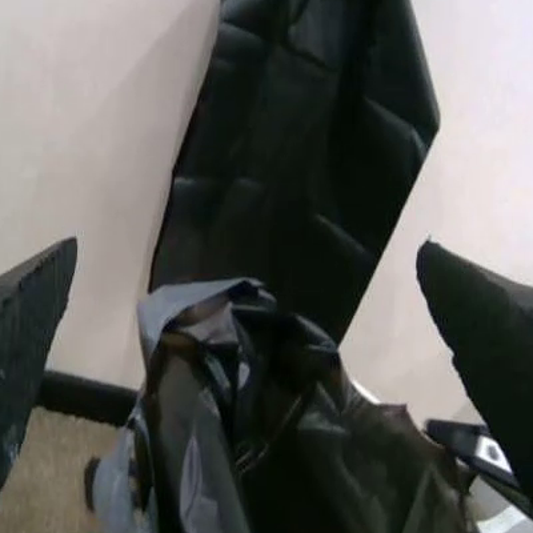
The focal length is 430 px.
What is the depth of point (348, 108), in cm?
50.2
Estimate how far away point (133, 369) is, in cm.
61.8
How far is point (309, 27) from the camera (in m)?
0.468
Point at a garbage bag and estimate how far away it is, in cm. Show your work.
Pixel: (312, 128)
Endpoints: (199, 92), (426, 153)
Apparent span = √((426 − 199)² + (153 − 92)²) = 235 px
Physical span ≈ 25.9 cm
Distance from the camera = focal length × physical span / apparent span = 430 × 25.9 / 235 = 47.4 cm
